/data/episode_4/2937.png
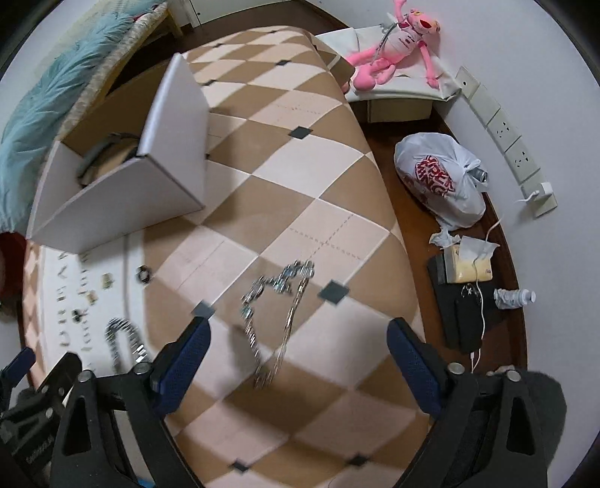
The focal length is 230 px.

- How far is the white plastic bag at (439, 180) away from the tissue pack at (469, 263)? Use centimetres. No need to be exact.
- Roughly 21 cm.
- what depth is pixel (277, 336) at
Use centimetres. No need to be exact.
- It's about 13 cm away.
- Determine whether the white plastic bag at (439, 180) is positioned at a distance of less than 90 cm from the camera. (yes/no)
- Yes
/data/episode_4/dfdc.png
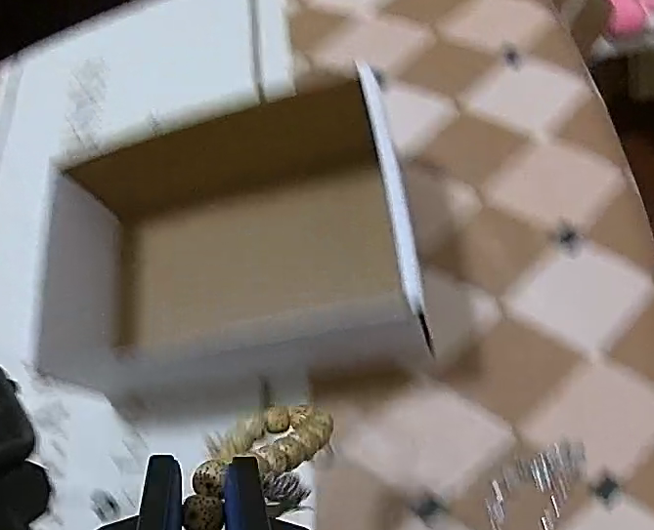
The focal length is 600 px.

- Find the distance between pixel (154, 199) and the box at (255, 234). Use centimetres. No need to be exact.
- I get 7 cm.
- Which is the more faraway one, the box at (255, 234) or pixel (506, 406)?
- Farther: the box at (255, 234)
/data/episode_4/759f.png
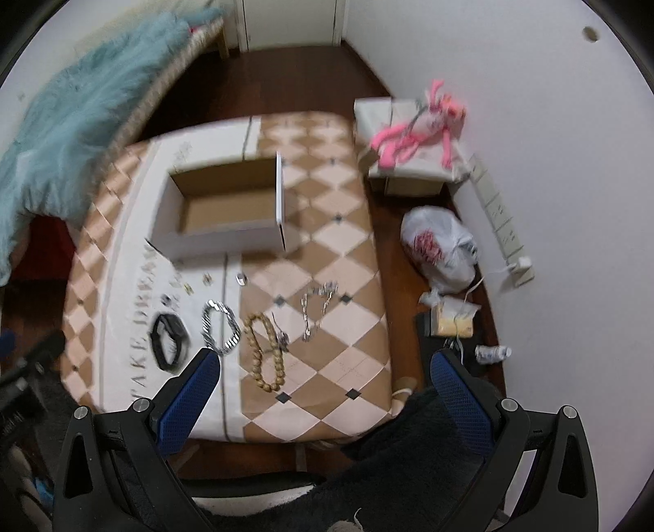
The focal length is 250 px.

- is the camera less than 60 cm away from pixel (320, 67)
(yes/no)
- No
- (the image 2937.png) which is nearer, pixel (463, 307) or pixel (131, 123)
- Closer: pixel (131, 123)
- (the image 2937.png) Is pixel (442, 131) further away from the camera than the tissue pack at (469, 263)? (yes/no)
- Yes
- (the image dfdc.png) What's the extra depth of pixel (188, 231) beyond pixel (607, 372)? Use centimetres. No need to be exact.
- Around 9 cm, I think.
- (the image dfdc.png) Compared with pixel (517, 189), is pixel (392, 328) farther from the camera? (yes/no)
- No
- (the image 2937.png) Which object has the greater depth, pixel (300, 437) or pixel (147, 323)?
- Pixel (147, 323) lies farther out.
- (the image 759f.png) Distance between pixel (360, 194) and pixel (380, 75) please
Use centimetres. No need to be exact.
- That's roughly 138 cm.
